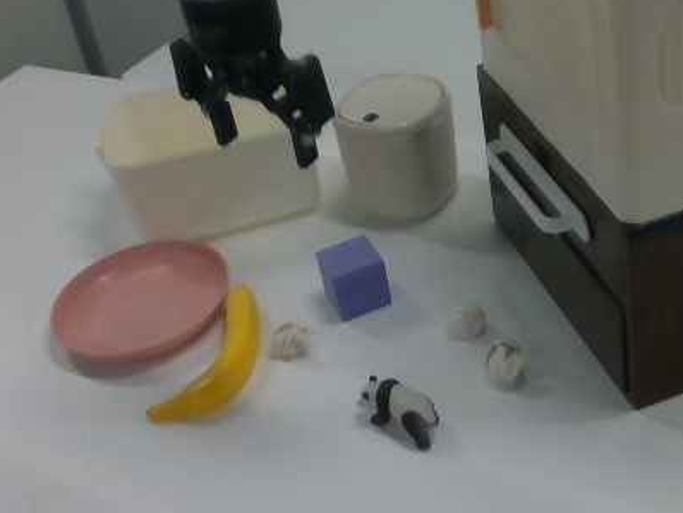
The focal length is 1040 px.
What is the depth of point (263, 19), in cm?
82.1
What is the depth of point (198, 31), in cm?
81.9
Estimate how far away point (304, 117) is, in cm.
84.9
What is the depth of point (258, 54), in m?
0.839
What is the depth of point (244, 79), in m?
0.850
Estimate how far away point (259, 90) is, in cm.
85.1
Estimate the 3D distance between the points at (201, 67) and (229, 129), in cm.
6.1
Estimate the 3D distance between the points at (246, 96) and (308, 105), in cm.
6.8
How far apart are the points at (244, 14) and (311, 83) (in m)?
0.079
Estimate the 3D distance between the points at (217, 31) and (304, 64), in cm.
7.2
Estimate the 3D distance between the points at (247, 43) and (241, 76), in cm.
3.9
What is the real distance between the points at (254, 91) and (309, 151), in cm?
6.9
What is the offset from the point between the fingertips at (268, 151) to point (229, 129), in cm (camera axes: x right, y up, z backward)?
-3.8, 2.1, -1.6
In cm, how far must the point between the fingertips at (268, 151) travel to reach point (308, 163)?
4.9
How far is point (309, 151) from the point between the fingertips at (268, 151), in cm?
5.8
